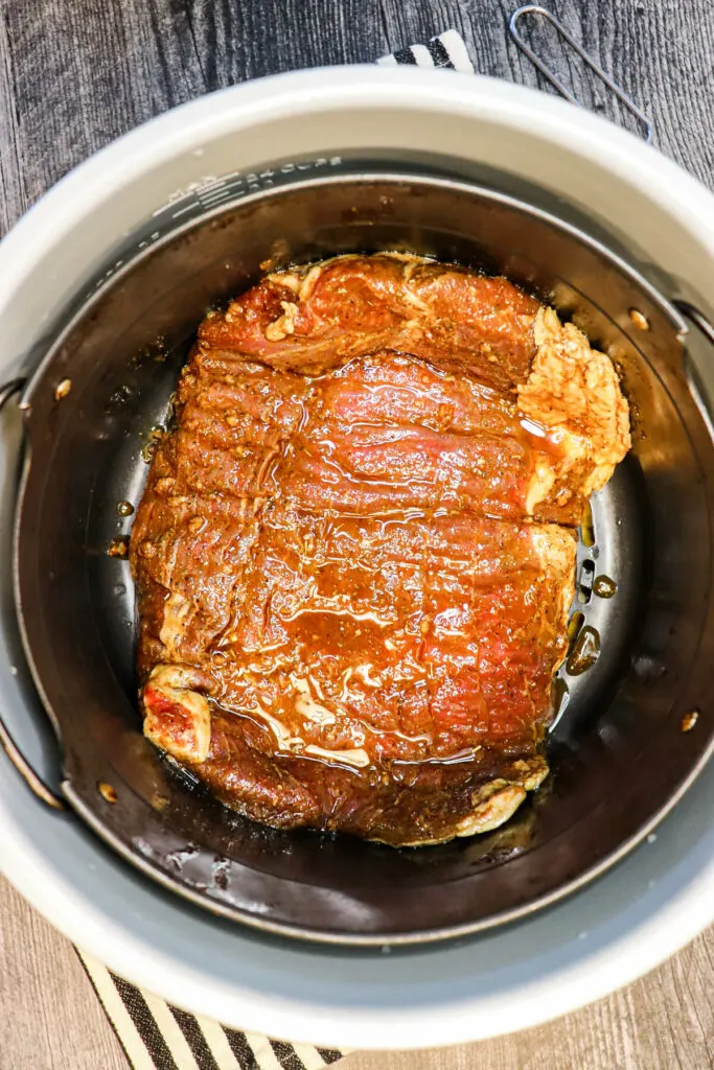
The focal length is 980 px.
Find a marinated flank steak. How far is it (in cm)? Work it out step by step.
Pixel: (370, 544)
Edges: (315, 828), (431, 262)
Size in pixels = sqrt((431 - 315)^2 + (828 - 262)^2) = 578 px
Physical size: about 19.0 cm
Depth = focal length * physical size / size in pixels = 980 * 19.0 / 578 = 32.2 cm
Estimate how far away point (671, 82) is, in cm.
35.0
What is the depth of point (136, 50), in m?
0.346
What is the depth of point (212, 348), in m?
0.319
